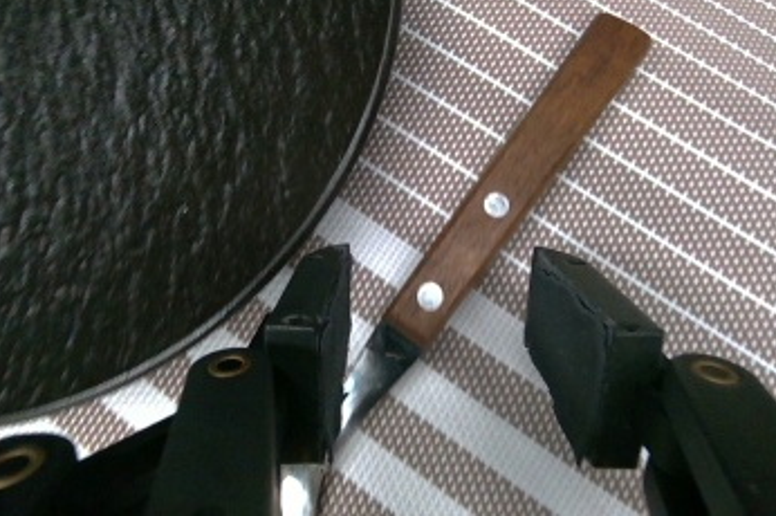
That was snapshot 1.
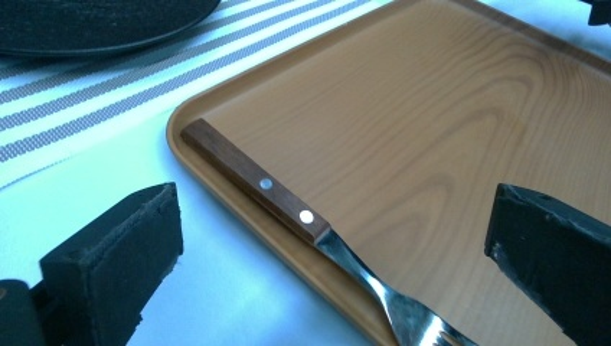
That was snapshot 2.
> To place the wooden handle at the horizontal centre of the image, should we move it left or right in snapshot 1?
left
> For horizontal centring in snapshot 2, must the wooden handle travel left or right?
right
